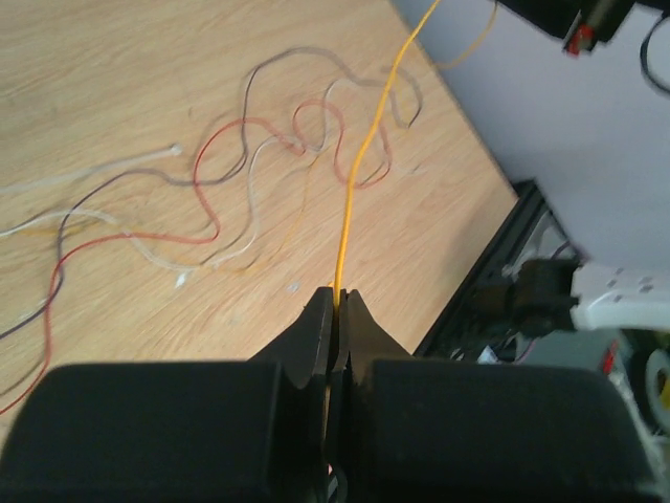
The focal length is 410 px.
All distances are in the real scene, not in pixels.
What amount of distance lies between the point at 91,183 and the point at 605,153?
0.721 meters

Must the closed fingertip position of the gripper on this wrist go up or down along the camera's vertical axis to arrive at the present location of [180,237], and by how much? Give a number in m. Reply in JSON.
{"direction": "up", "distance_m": 0.032}

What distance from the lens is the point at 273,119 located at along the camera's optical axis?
1.555 ft

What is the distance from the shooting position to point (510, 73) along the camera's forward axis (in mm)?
667

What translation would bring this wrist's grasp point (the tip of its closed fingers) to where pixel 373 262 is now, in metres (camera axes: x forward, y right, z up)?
(0.361, 0.053, 0.006)

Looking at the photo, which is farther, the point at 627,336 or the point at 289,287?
the point at 627,336

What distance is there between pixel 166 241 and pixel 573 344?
69.3cm

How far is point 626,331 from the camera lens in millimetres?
836

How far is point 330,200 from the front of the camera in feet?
1.623

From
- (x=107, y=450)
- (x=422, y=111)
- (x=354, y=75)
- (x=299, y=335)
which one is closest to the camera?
(x=107, y=450)

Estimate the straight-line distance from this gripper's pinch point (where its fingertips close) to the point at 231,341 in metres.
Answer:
0.271

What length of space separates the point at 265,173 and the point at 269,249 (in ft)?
0.283

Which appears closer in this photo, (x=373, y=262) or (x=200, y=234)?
(x=200, y=234)

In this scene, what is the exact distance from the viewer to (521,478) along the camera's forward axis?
0.029 metres

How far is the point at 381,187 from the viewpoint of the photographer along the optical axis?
1.790 feet

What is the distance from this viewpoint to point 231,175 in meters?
0.426

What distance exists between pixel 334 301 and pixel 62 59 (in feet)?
1.275

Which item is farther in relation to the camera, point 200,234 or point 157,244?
point 200,234

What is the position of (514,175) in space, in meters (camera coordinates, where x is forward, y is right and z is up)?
(0.777, 0.341, 0.147)

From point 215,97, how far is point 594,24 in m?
0.349

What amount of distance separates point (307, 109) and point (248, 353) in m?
0.298

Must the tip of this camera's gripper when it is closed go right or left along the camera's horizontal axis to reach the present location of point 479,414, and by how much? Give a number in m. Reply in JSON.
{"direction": "right", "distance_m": 0.018}

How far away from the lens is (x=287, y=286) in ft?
1.444

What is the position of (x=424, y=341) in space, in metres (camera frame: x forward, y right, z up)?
(0.532, 0.115, -0.115)

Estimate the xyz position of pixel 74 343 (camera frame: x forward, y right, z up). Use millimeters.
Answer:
(325, -209, -72)

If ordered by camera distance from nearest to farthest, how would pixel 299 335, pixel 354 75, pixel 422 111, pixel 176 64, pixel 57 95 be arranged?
pixel 299 335 → pixel 57 95 → pixel 176 64 → pixel 354 75 → pixel 422 111

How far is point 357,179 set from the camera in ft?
1.726
